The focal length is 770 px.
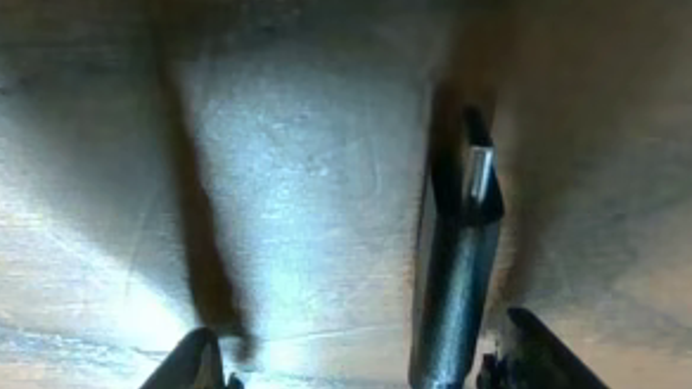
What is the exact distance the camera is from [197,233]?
0.087m

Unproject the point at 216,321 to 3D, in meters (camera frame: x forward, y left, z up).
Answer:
(0.099, 0.016, -0.016)

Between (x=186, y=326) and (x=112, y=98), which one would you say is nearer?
(x=112, y=98)

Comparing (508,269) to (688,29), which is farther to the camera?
(508,269)

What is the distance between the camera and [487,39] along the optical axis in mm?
71

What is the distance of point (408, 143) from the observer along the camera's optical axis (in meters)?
0.080

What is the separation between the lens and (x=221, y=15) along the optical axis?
0.220 feet

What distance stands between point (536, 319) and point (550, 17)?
4.7cm

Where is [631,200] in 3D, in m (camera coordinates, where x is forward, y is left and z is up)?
(0.089, -0.033, -0.001)

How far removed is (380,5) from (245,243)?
0.034 meters

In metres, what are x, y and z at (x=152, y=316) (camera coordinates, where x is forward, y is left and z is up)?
(0.098, 0.024, -0.015)

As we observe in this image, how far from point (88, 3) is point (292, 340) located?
5.4 cm

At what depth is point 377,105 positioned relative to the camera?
0.250ft

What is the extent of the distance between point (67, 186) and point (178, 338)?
0.029m

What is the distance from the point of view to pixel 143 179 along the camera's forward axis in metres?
0.081

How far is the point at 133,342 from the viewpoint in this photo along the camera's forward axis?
3.99 inches

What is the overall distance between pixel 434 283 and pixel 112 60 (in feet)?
0.139

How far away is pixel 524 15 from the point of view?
70 millimetres

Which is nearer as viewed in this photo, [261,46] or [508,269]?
[261,46]

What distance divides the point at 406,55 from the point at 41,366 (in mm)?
66

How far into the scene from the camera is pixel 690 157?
85 millimetres
